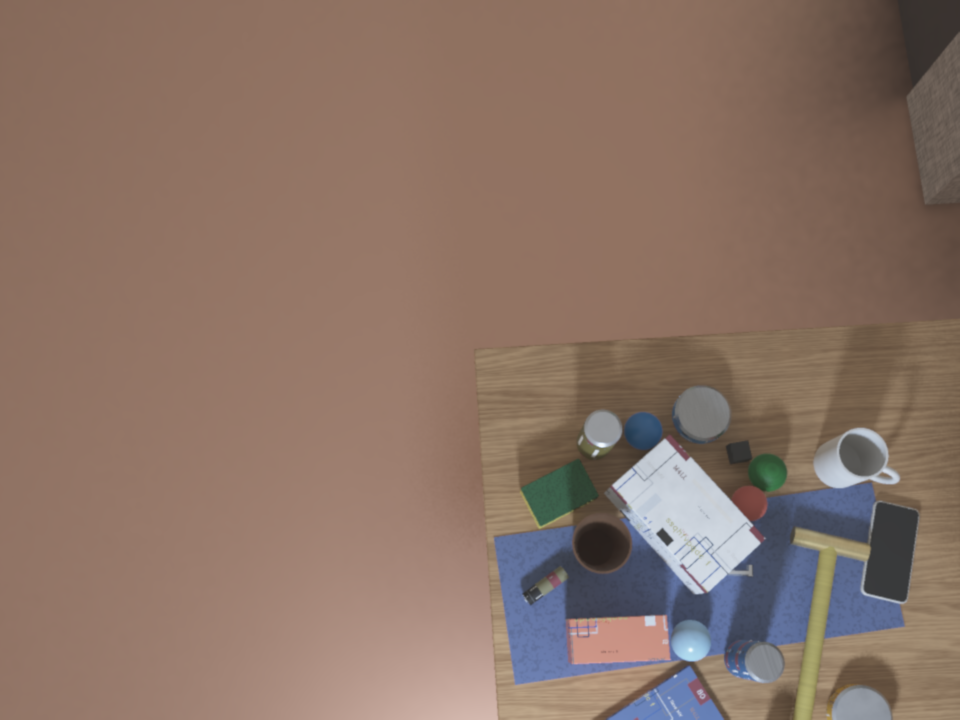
Query: Give me the range from the camera to the sponge at (559, 493). A rough figure will do.
Result: 5 feet
Query: Estimate depth: the ball at (643, 430). A rough figure will do.
Result: 5 feet
Query: What's the range from the camera to the spot at (87, 94)? A rough figure will do.
Result: 9 feet
Query: How much extra distance from the camera does the spot at (176, 303) have compared with the spot at (882, 705)? A rough figure will do.
Result: 3 feet
Query: What's the range from the camera to the cup at (602, 543)? A rough figure will do.
Result: 5 feet
Query: between the spot at (454, 558) and the spot at (713, 412) which is further from camera
Result: the spot at (454, 558)
Query: Find the depth of the spot at (781, 339). A rough figure will do.
Result: 5 feet
